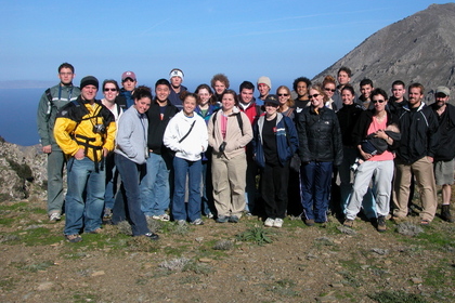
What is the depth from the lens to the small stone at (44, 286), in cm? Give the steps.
Edges: (36, 287), (53, 285)
Real size across the line of sight ≈ 19.2 cm
Apparent size = sqrt((53 - 36)^2 + (287 - 285)^2) = 17 px
Focal length ≈ 420 px
Distance = focal length * real size / apparent size = 420 * 19.2 / 17 = 474.4 cm
